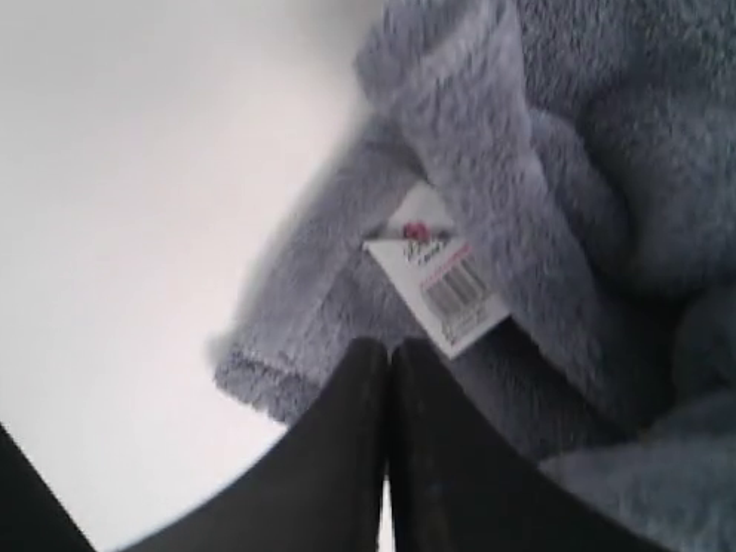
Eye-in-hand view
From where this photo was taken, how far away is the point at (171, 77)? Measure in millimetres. 222 mm
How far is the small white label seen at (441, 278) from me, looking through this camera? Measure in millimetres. 203 mm
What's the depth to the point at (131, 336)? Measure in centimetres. 24.5 cm
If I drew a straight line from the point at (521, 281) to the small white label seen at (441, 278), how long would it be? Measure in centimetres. 3.2 cm
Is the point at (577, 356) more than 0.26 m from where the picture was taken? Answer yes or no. no
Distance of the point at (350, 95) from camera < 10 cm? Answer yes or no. no
